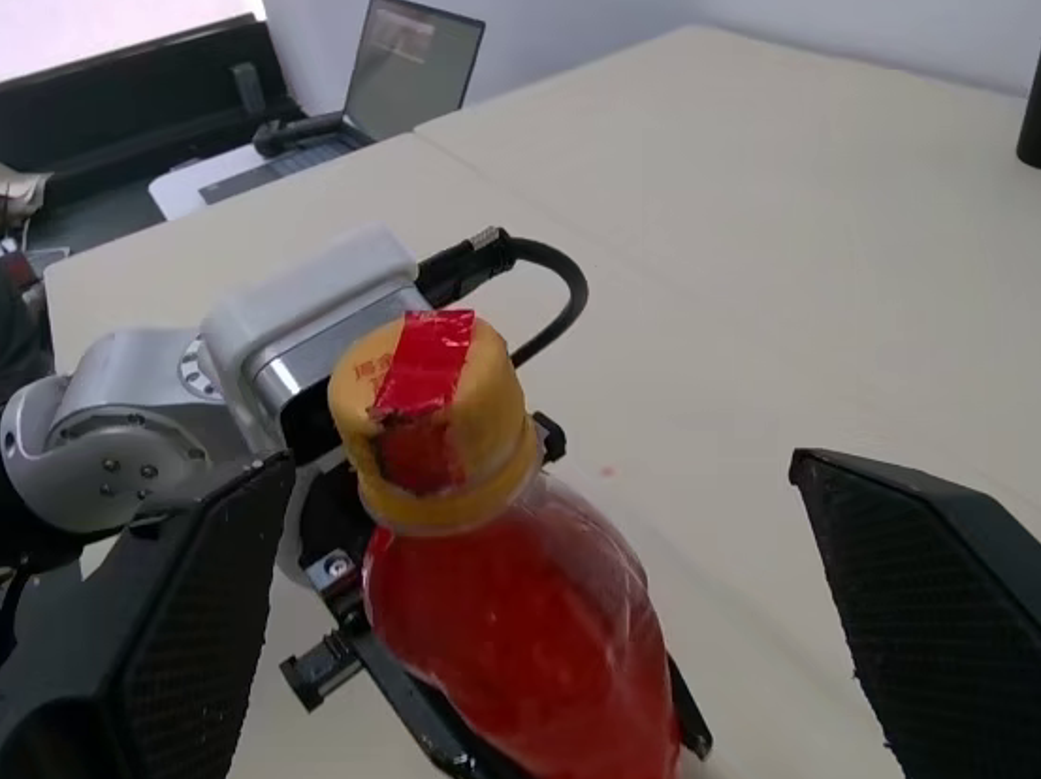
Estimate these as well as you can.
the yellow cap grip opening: 0.026 m
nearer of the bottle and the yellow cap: the yellow cap
